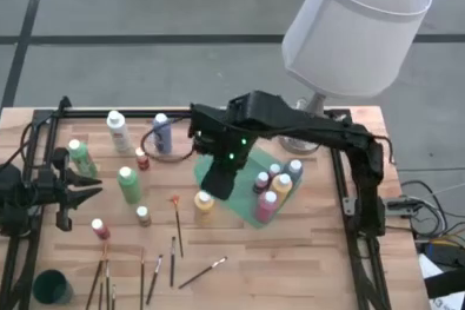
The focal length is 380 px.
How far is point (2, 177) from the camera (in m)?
0.751
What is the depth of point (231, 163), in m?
0.761
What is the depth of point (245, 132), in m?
0.637
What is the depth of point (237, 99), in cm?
68.2
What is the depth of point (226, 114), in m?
0.676
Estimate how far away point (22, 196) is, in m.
0.818
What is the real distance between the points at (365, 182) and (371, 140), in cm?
8.1
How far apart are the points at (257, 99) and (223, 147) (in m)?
0.139
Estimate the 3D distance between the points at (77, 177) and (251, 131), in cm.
42.5
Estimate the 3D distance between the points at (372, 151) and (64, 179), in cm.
64.8
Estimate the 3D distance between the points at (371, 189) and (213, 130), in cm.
36.5
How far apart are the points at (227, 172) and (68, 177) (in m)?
0.358
